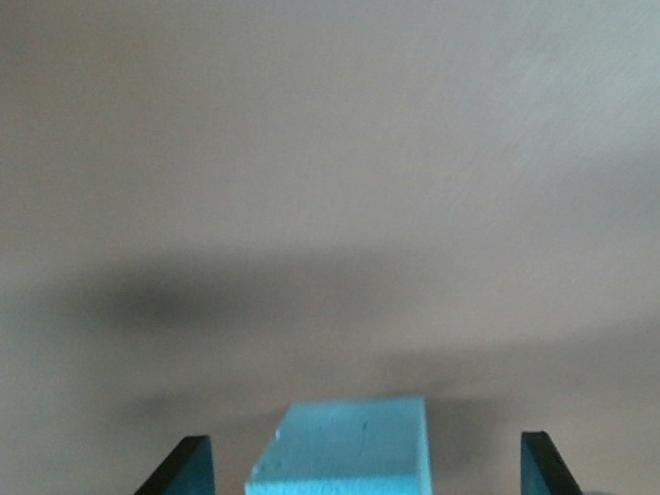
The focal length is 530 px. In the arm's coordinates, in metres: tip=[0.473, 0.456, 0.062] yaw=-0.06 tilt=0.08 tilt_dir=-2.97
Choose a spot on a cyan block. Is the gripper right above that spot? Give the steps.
Cyan block: at (344, 492)
Spot straight below the gripper: (388, 370)
Offset right in the image ≈ -0.008 m
Offset up in the image ≈ -0.018 m
Image right, in the arm's axes = (cos(yaw), sin(yaw)) = (cos(-0.06), sin(-0.06)) = (0.998, -0.060)
Image up, in the arm's axes = (-sin(yaw), cos(yaw)) = (0.060, 0.998)
Move = offset right * image right + offset up * image up = -0.008 * (0.998, -0.060) + (-0.018) * (0.060, 0.998) = (-0.009, -0.017) m
Target = tip + move = (0.473, 0.456) + (-0.009, -0.017) = (0.464, 0.439) m
Distance to move = sqrt((-0.009)^2 + (-0.017)^2) = 0.019 m
Lined up (within 0.02 m)? 0.019 < 0.02, so yes
